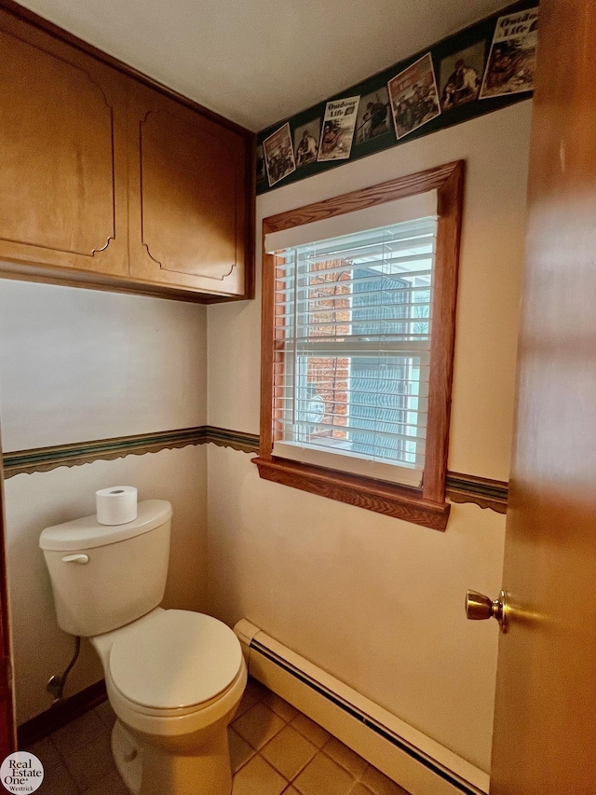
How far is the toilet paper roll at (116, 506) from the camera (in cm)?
140.9
